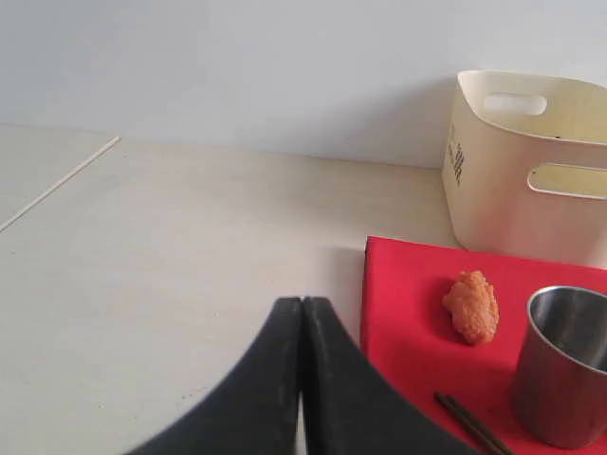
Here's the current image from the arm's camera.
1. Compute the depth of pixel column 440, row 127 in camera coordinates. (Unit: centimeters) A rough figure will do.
65 cm
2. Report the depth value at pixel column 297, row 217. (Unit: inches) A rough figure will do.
22 in
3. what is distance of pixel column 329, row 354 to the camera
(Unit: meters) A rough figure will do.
0.09 m
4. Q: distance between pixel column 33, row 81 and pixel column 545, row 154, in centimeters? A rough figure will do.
70 cm
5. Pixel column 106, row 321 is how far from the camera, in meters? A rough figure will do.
0.39 m
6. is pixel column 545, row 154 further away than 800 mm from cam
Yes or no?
no
